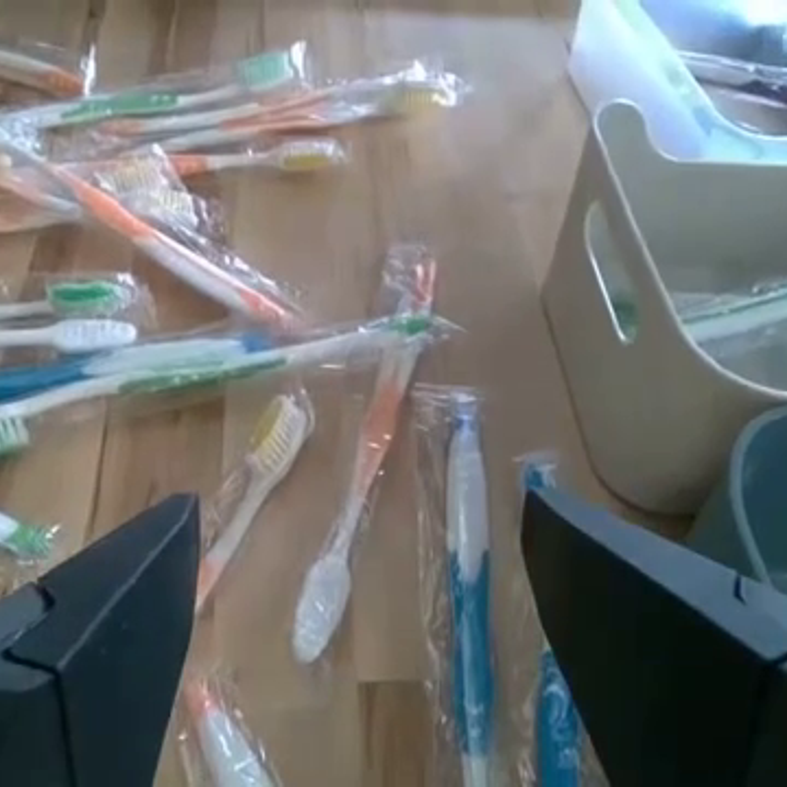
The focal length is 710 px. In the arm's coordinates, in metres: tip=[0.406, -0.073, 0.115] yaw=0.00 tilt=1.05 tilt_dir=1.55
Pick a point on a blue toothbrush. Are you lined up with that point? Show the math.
Blue toothbrush: pixel (471, 569)
Going straight down, the gripper lands at: (328, 725)
Offset right in the picture ~ 0.046 m
Offset up in the picture ~ 0.046 m
Picture right, in the arm's axes = (cos(yaw), sin(yaw)) = (cos(0.00), sin(0.00)) = (1.000, 0.000)
Picture up, in the arm's axes = (-sin(yaw), cos(yaw)) = (0.000, 1.000)
Move = offset right * picture right + offset up * picture up = 0.046 * (1.000, 0.000) + 0.046 * (0.000, 1.000) = (0.046, 0.046) m
Target = tip + move = (0.406, -0.073) + (0.046, 0.046) = (0.452, -0.027) m
Length of the move = sqrt(0.046**2 + 0.046**2) = 0.065 m
Lined up (within 0.02 m)? 0.065 >= 0.02, so no
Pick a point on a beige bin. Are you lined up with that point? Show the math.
Beige bin: pixel (726, 226)
Going straight down, the gripper lands at: (328, 725)
Offset right in the picture ~ 0.172 m
Offset up in the picture ~ 0.194 m
Picture right, in the arm's axes = (cos(yaw), sin(yaw)) = (cos(0.00), sin(0.00)) = (1.000, 0.000)
Picture up, in the arm's axes = (-sin(yaw), cos(yaw)) = (0.000, 1.000)
Move = offset right * picture right + offset up * picture up = 0.172 * (1.000, 0.000) + 0.194 * (0.000, 1.000) = (0.172, 0.194) m
Target = tip + move = (0.406, -0.073) + (0.172, 0.194) = (0.578, 0.121) m
Length of the move = sqrt(0.172**2 + 0.194**2) = 0.259 m
Lined up (within 0.02 m)? 0.259 >= 0.02, so no
